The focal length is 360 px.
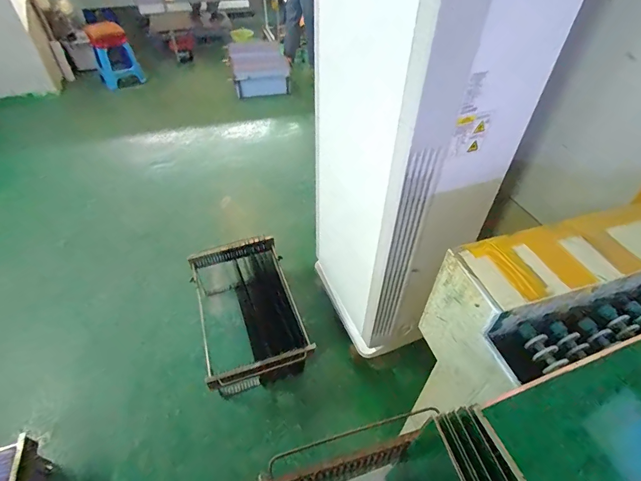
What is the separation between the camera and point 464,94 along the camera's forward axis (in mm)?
790

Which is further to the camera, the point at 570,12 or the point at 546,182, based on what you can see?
the point at 546,182

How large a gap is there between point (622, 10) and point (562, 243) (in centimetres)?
62.5

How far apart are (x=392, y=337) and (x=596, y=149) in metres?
1.00

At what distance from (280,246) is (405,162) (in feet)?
5.06

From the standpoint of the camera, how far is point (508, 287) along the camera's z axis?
1.918ft

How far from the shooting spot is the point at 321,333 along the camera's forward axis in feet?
5.89

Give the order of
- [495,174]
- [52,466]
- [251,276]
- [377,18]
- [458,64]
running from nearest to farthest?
[458,64], [495,174], [377,18], [52,466], [251,276]

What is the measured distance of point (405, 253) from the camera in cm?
112.5

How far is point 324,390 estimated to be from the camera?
5.238 ft

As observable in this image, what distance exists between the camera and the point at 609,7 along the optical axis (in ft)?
2.79

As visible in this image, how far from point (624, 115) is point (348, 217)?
44.48 inches

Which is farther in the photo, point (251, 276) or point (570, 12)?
point (251, 276)

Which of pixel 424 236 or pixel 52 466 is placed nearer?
pixel 424 236

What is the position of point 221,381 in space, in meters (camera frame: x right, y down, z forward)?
(-0.376, 0.535, 1.356)

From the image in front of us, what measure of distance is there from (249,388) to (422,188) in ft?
3.94

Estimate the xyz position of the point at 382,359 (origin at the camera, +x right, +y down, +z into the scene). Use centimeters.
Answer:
(27.6, 53.2, 160.0)

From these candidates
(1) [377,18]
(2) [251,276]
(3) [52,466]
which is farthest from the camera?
(2) [251,276]

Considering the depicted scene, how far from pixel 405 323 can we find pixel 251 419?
0.79m

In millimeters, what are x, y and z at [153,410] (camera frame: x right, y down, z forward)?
(-730, 744, 1565)

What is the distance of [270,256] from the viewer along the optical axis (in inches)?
74.83

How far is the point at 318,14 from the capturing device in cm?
111.3

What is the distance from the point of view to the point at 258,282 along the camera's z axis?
1979 millimetres
